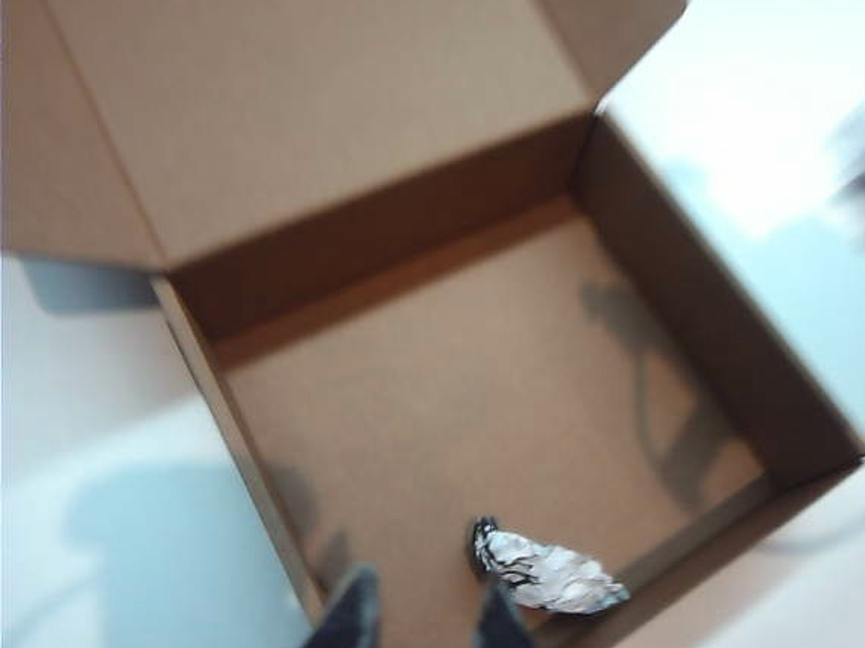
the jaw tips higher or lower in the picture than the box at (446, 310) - lower
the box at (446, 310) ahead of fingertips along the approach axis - 0.23 metres
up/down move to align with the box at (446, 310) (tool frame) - 0.08 metres down
